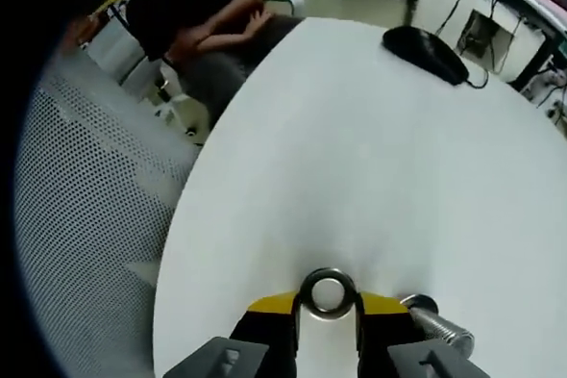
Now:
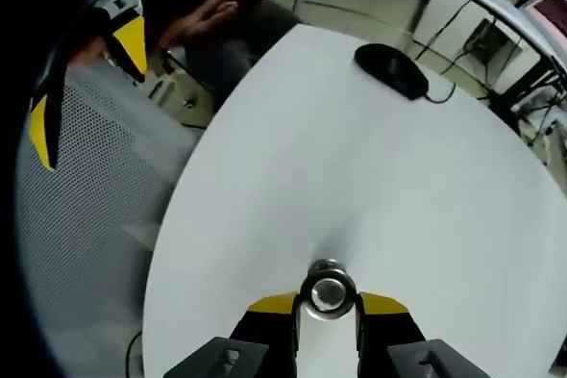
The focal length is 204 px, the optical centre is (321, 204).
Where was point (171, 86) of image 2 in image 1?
[170, 114]
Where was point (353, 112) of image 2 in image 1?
[399, 99]
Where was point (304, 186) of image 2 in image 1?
[360, 199]
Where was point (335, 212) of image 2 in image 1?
[409, 231]
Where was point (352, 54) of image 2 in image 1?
[379, 39]
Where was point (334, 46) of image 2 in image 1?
[354, 35]
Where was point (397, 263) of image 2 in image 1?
[482, 283]
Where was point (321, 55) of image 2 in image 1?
[342, 42]
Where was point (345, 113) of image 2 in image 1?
[391, 101]
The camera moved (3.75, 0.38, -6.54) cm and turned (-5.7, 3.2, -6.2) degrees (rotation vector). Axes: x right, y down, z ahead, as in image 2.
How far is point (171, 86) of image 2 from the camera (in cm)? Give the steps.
Same point in image 1: (170, 114)
Lens distortion: too large to triangulate
Depth by eye: about 108.8 cm
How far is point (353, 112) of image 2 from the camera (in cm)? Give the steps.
Same point in image 1: (399, 99)
Lens distortion: too large to triangulate
Depth by eye: about 22.1 cm
